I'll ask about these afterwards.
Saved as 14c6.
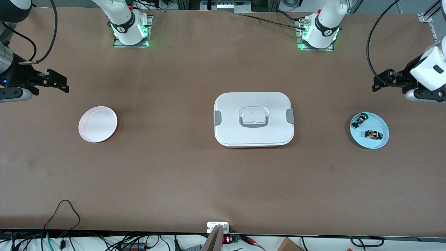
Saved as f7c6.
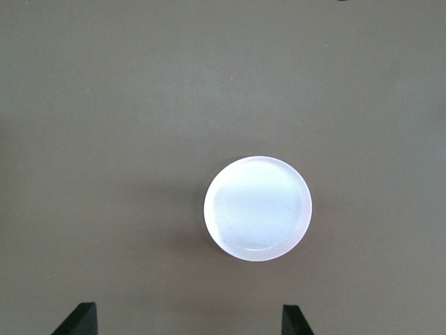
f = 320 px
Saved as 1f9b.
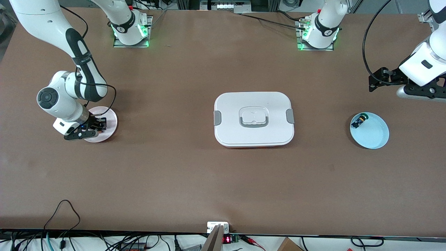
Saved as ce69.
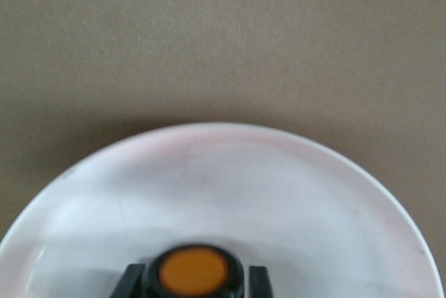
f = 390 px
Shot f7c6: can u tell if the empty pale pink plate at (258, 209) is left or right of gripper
right
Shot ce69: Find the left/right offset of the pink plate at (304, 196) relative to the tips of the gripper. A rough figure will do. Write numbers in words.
four centimetres right
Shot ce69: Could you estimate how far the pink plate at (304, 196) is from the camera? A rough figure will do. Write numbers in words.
sixteen centimetres
